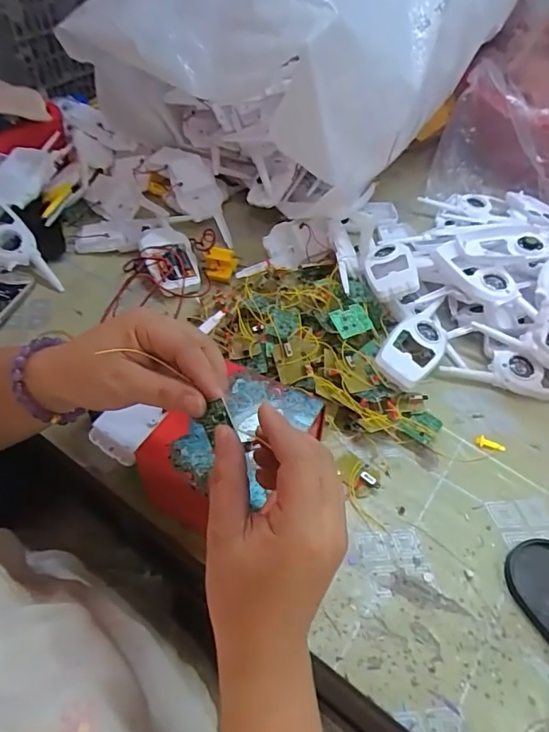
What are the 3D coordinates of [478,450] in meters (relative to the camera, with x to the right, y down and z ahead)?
(0.202, 0.084, 0.493)

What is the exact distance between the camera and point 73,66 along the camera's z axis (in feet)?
5.057

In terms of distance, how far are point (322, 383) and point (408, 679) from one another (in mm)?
263

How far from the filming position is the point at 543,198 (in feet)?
2.529

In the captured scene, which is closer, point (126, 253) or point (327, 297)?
point (327, 297)

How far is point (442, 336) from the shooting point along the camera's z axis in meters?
0.558

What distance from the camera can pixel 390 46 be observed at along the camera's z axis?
1.876ft

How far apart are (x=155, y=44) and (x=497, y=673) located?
2.289 ft

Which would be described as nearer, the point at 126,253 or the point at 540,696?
the point at 540,696

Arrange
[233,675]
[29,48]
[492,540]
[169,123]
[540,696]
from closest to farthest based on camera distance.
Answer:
[233,675] < [540,696] < [492,540] < [169,123] < [29,48]

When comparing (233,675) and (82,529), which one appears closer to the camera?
(233,675)

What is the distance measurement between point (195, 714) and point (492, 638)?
0.749ft

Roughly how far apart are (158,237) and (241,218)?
0.167 m

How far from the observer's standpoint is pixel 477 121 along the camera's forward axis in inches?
29.32

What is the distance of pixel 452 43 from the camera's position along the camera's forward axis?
0.633 metres

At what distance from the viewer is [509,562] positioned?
0.418 metres

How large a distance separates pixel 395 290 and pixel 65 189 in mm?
495

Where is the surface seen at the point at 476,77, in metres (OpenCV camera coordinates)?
(0.294, -0.420, 0.723)

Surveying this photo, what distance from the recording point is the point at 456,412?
521 millimetres

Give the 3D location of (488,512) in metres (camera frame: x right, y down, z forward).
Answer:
(0.194, 0.132, 0.449)

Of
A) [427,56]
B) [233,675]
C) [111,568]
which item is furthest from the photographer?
[427,56]

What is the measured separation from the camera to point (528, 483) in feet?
1.542

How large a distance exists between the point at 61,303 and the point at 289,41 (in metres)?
0.403
